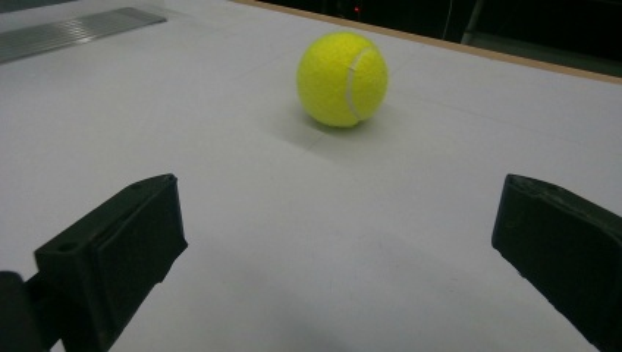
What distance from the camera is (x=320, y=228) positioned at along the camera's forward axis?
0.567 ft

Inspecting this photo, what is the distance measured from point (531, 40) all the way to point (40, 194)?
162.8cm

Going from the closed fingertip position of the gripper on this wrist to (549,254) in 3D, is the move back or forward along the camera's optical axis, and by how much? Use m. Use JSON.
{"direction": "back", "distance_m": 0.038}

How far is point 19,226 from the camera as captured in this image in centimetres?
16.5

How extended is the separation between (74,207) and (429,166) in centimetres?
21.8

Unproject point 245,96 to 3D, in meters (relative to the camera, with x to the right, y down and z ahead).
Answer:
(-0.056, -0.071, 0.280)

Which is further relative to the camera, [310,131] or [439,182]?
[310,131]

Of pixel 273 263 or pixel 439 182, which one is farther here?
pixel 439 182

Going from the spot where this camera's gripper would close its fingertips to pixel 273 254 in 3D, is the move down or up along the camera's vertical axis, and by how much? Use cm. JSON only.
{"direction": "down", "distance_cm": 3.0}

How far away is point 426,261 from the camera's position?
159mm

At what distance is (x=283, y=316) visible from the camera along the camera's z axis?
0.136 meters

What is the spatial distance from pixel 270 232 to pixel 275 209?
0.056 ft

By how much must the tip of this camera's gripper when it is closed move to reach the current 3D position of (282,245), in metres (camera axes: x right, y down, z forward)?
(-0.023, 0.027, 0.051)

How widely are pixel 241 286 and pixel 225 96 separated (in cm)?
18.5

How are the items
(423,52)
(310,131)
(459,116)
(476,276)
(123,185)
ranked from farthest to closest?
(423,52) → (459,116) → (310,131) → (123,185) → (476,276)

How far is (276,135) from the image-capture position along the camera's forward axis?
0.236 metres

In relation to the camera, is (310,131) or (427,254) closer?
(427,254)

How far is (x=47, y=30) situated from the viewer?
38.0 cm

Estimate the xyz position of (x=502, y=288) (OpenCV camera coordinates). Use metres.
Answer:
(0.091, 0.053, 0.150)

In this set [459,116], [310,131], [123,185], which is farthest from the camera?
[459,116]

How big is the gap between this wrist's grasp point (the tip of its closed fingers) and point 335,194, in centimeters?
8.1

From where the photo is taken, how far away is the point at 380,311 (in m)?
0.139

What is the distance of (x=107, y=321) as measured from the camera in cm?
6.1

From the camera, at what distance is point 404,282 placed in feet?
0.492

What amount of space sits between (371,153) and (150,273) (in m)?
0.176

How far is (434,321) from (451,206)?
75 millimetres

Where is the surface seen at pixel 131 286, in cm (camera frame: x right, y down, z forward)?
(-3.8, 2.3, 6.7)
